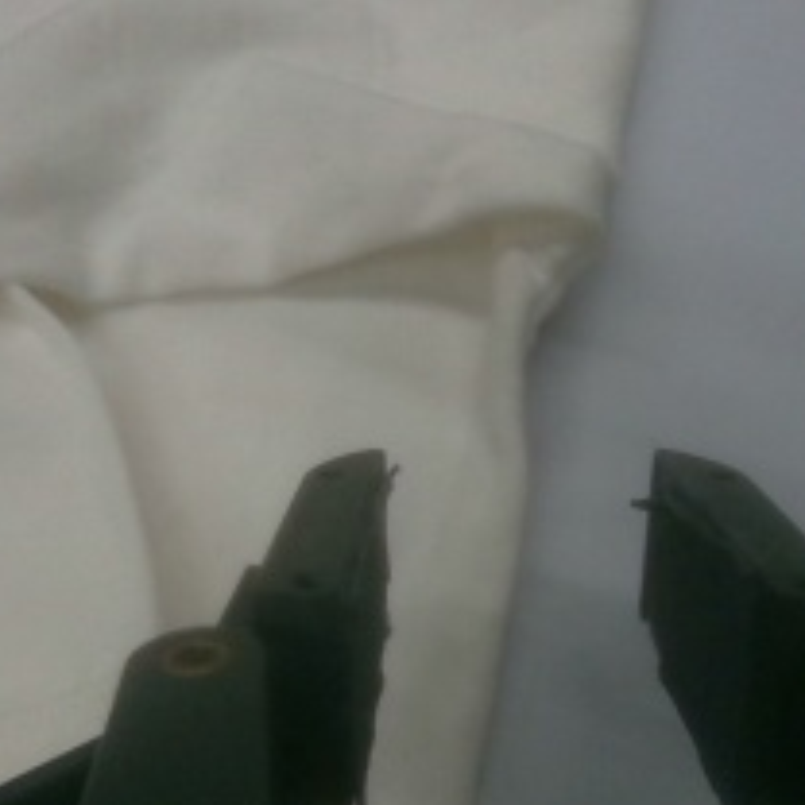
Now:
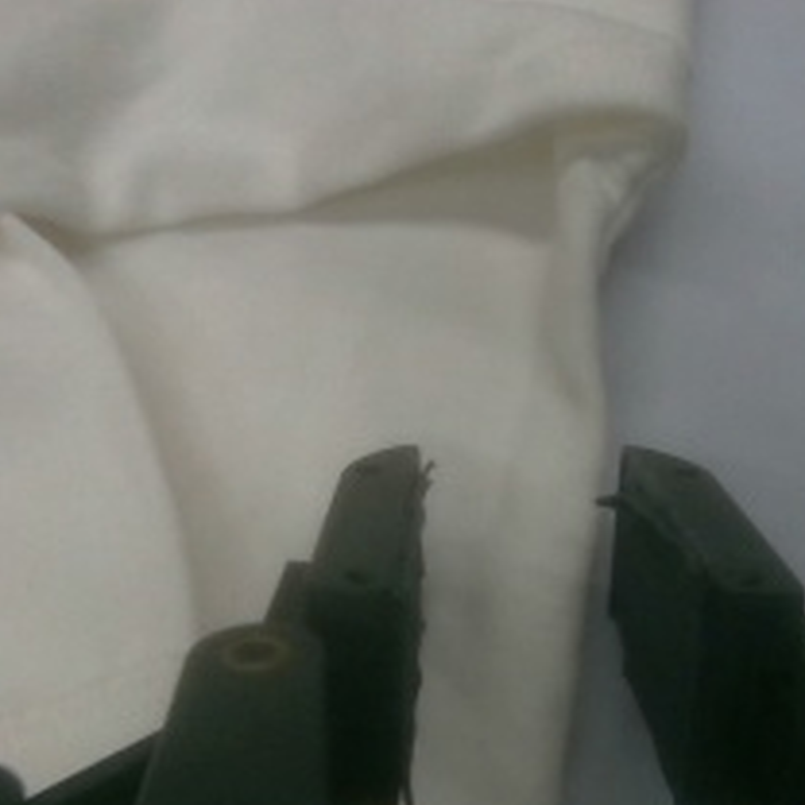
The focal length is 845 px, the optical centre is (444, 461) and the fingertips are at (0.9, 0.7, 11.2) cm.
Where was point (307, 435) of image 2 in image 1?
[269, 482]
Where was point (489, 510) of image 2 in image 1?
[422, 551]
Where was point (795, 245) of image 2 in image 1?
[703, 321]
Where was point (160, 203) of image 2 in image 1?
[150, 277]
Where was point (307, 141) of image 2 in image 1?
[281, 227]
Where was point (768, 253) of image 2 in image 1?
[679, 327]
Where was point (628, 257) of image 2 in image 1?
[555, 332]
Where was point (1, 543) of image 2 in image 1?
out of view
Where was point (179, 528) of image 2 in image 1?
[150, 560]
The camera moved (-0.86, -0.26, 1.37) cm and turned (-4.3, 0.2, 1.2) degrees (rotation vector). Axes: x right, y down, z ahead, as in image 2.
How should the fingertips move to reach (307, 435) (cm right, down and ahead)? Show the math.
In image 1: (269, 482)
Lens distortion: small
With the camera's turn undone = (269, 482) rotated by (4.3, -0.2, -1.2) degrees = (266, 422)
Shift in x = 266 - 307 = -41 px
Pixels from centre = 266 - 444 = -178 px
Depth = (focal length · move right - pixels from centre · move ahead) / shift = (845 · (-0.86) - (-178) · 1.37) / (-41) = (-726.7 - (-243.86)) / (-41) = -482.84 / (-41) = 11.8 cm
Right of the camera = (x - centre x) · depth / focal length = (307 - 444) · 11.8 / 845 = -1.9 cm
Down from the camera = (y - centre y) · depth / focal length = (435 - 461) · 11.8 / 845 = -0.4 cm
Offset = (right, down, depth) - fingertips = (-1.9, -0.4, 11.8) - (0.9, 0.7, 11.2) = (-2.8, -1.1, 0.6) cm
Would the fingertips close on that exact spot? maybe
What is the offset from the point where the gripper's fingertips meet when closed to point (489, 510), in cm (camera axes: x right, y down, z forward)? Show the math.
In image 1: (422, 551)
Lens distortion: small
With the camera's turn undone = (422, 551) rotated by (4.3, -0.2, -1.2) degrees = (420, 488)
Shift in x = 420 - 489 = -69 px
Pixels from centre = 420 - 444 = -24 px
Depth = (focal length · move right - pixels from centre · move ahead) / shift = (845 · (-0.86) - (-24) · 1.37) / (-69) = (-726.7 - (-32.88)) / (-69) = -693.82 / (-69) = 10.1 cm
Right of the camera = (x - centre x) · depth / focal length = (489 - 444) · 10.1 / 845 = 0.5 cm
Down from the camera = (y - centre y) · depth / focal length = (510 - 461) · 10.1 / 845 = 0.6 cm
Offset = (right, down, depth) - fingertips = (0.5, 0.6, 10.1) - (0.9, 0.7, 11.2) = (-0.4, -0.1, -1.1) cm
Would the fingertips close on that exact spot? yes
